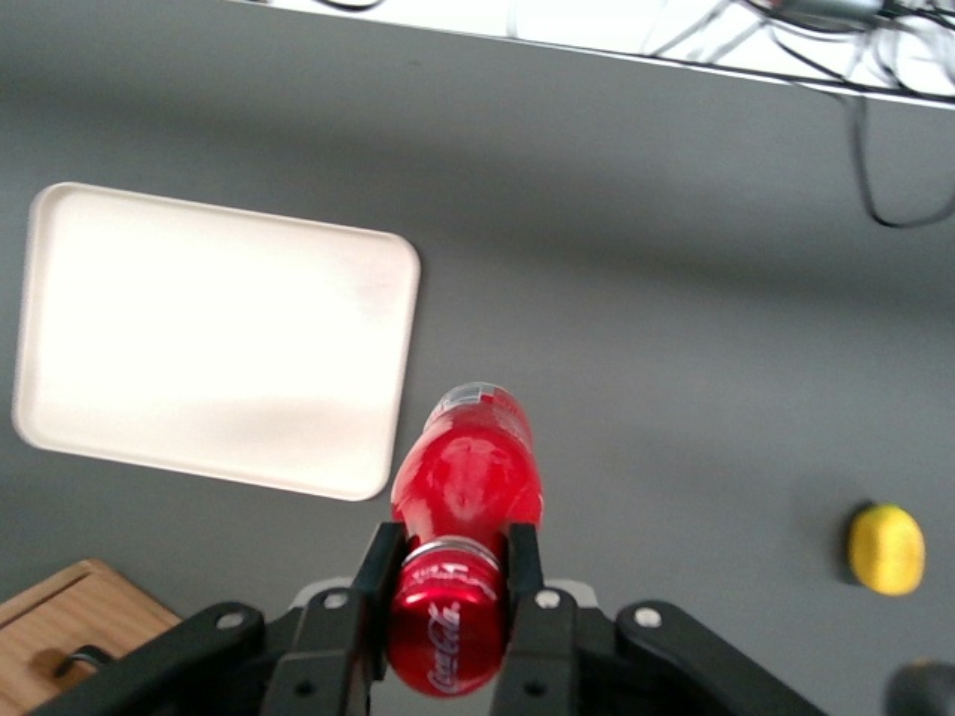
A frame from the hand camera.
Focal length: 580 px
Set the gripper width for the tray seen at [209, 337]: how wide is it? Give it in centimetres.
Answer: approximately 26.9 cm
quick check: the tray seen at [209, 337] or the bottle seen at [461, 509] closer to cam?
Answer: the bottle
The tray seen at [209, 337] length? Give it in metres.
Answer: approximately 0.387 m
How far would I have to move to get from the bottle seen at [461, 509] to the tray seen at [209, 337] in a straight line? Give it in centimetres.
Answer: approximately 50.0 cm
